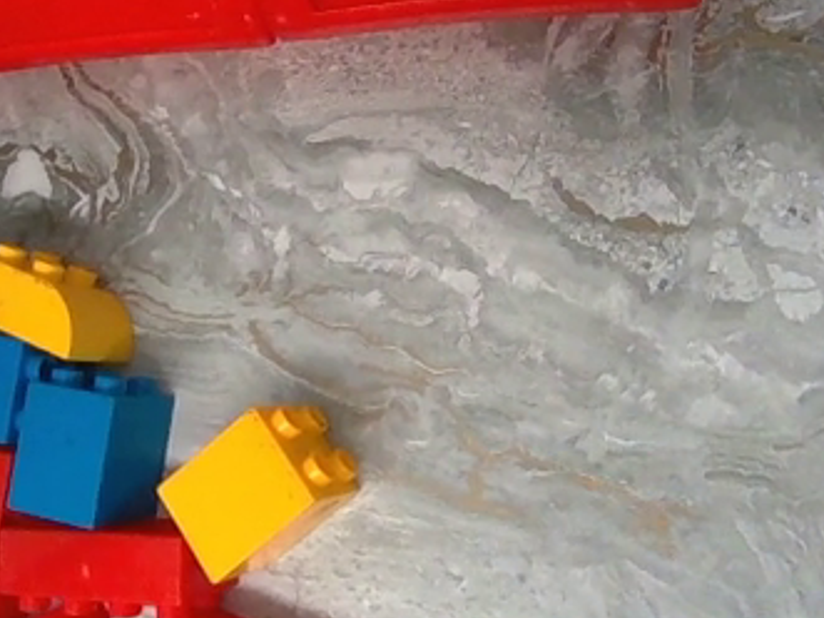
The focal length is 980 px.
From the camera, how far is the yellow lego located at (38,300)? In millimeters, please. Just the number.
294
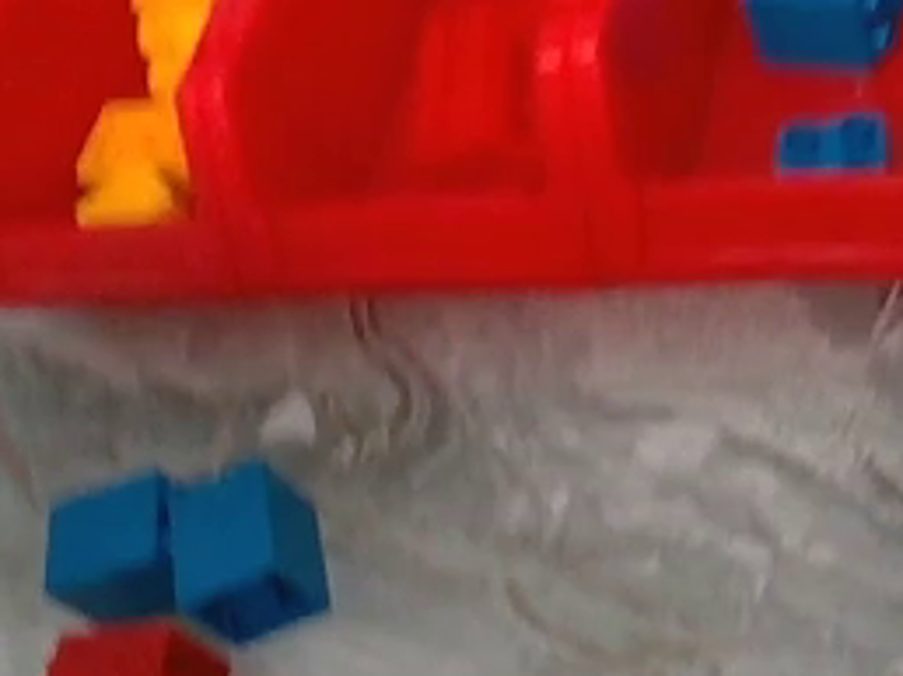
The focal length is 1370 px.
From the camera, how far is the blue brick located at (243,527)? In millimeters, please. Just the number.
385
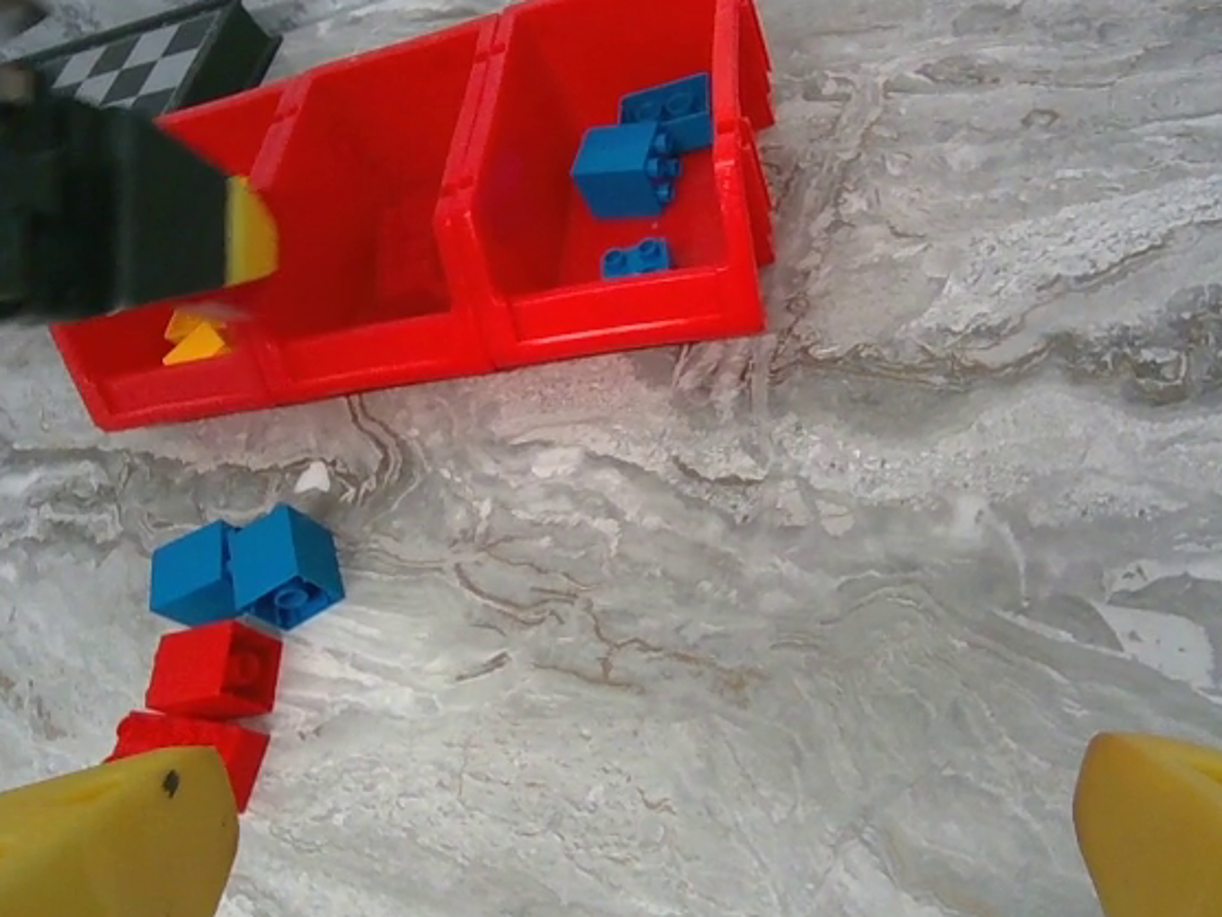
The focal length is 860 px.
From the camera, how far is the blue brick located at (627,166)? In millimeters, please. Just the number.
399
